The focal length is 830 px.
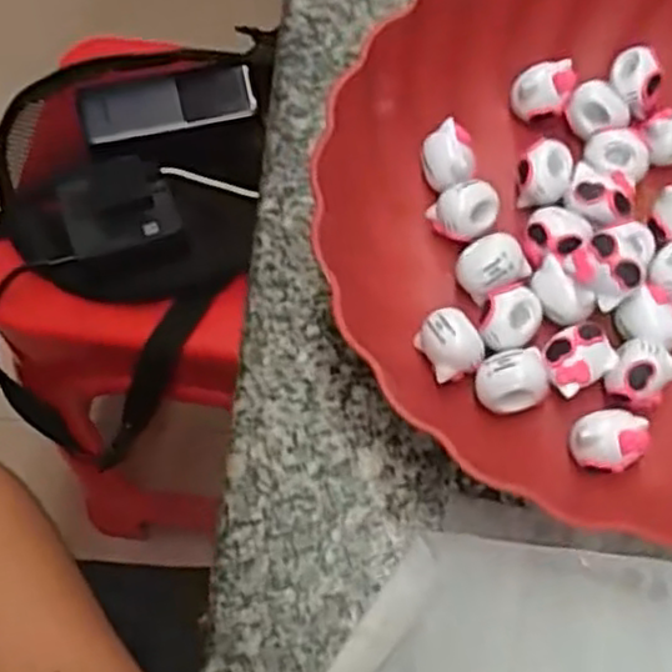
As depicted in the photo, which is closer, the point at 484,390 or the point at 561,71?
the point at 484,390

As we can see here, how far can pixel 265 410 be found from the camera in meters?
0.31

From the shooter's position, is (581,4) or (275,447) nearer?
(275,447)

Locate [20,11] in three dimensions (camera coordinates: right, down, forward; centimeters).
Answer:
(-82.8, -84.6, 234.8)

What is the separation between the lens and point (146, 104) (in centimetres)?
63.8

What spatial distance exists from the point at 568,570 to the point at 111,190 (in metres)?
0.47

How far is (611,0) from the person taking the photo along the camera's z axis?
35.4 cm

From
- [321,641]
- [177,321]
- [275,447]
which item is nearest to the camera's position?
[321,641]

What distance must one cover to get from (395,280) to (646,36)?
154 mm

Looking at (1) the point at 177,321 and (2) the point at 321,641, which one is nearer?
(2) the point at 321,641

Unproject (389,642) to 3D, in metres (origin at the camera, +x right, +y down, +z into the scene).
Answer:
(0.018, 0.103, 0.267)

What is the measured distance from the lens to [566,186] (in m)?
0.33

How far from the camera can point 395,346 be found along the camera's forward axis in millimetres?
310

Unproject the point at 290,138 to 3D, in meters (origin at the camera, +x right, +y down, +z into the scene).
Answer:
(-0.019, -0.084, 0.369)

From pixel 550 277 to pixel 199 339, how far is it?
1.156 feet

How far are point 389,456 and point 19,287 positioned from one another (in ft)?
1.41

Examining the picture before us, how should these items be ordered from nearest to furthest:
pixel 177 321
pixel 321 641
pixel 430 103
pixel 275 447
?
pixel 321 641 → pixel 275 447 → pixel 430 103 → pixel 177 321

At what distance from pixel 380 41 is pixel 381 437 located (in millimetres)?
150

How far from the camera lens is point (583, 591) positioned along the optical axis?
0.27 m

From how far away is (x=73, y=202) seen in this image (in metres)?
0.65

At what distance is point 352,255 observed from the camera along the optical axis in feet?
1.00

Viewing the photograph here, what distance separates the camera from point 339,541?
288 millimetres

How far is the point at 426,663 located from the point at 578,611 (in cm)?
5.5
